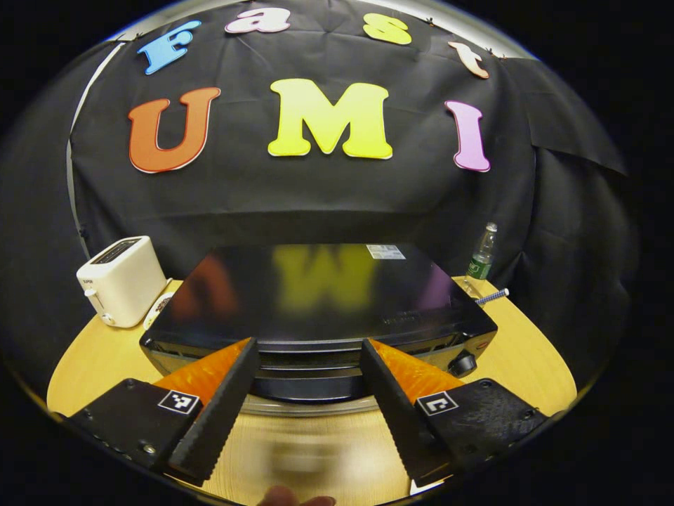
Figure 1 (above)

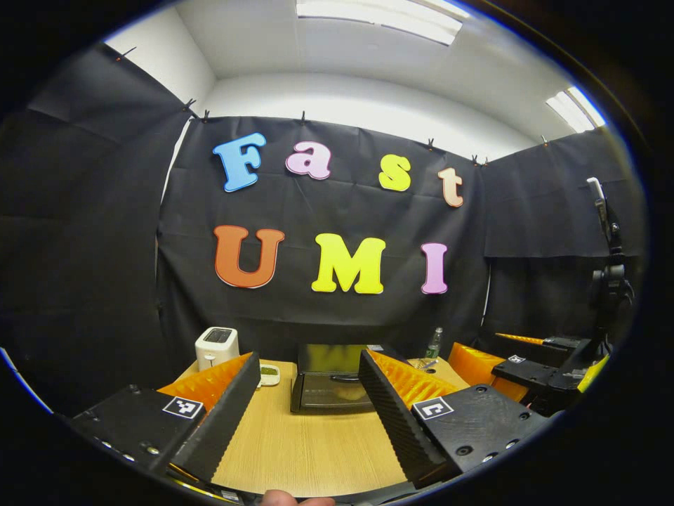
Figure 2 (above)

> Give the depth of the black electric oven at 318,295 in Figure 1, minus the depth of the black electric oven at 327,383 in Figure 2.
-25 cm
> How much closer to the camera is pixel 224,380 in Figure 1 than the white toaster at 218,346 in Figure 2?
45 cm
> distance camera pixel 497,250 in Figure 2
100 cm
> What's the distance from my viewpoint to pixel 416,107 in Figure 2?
116 cm
